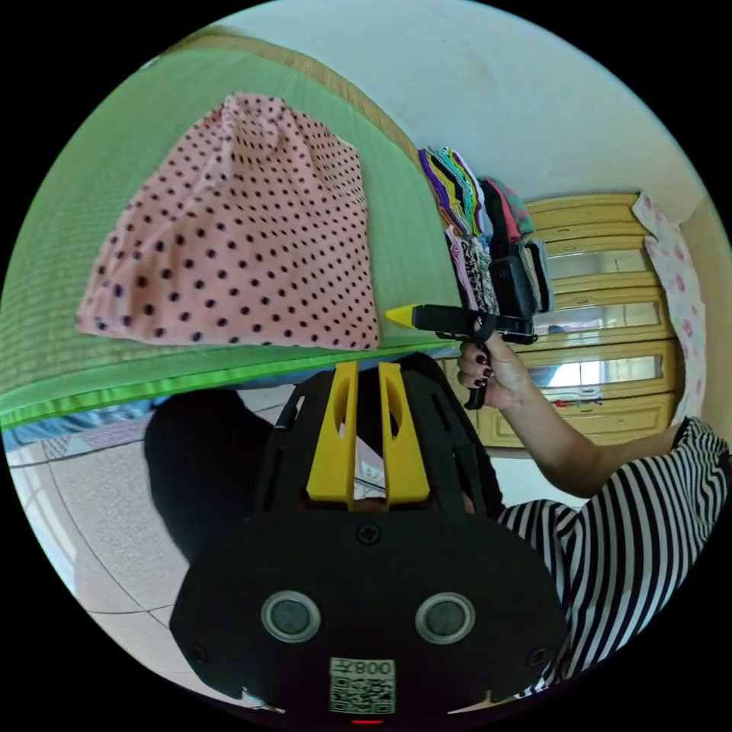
depth check: the surface at (313, 435) vs the surface at (432, 197), which is farther Answer: surface at (432, 197)
From this vantage point, how far off is the surface at (559, 391), in mm? Answer: 1421
Quick one: depth of the surface at (523, 470), in mm? Answer: 1564
What is the depth value of the surface at (406, 442), in mm? Answer: 80
What's the depth of the surface at (399, 206) in this frame, in mm? Answer: 504
